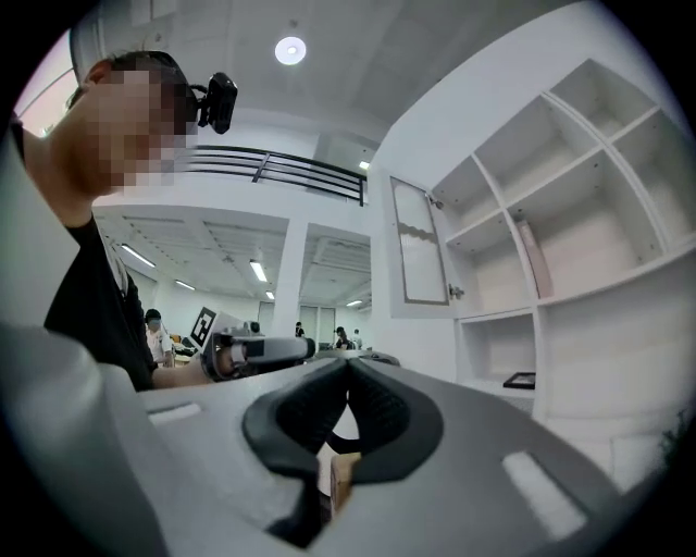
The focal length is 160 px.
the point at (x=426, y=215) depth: 0.68 metres.
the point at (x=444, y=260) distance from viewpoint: 0.62 metres.
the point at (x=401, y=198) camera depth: 0.65 metres.
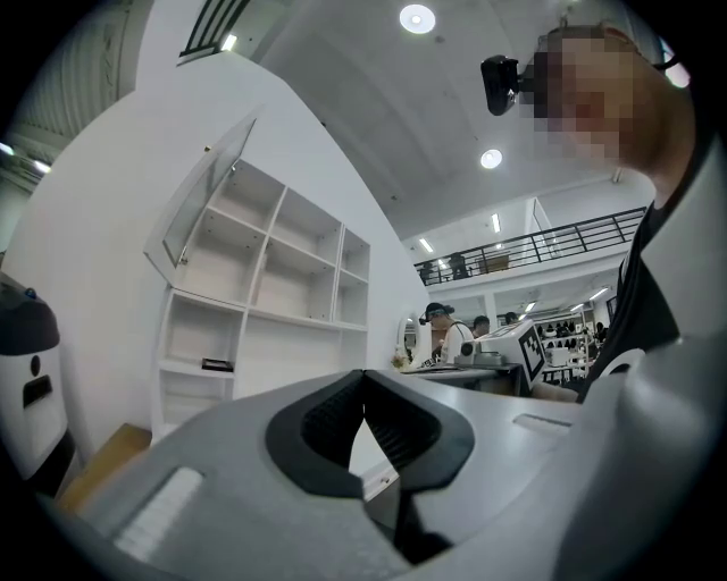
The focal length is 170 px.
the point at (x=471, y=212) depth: 4.60 metres.
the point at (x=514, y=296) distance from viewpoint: 3.85 metres.
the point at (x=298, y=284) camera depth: 1.02 metres.
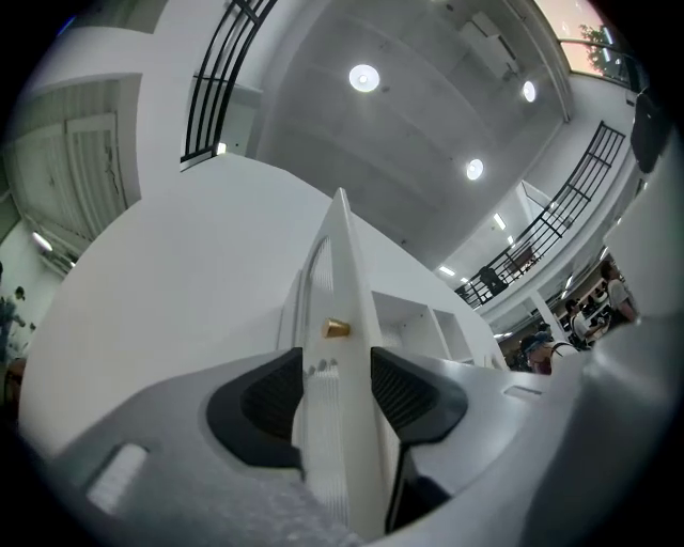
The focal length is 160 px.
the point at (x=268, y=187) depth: 1.36 metres.
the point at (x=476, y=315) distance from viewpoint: 1.88 metres.
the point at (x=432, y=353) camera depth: 0.69 metres.
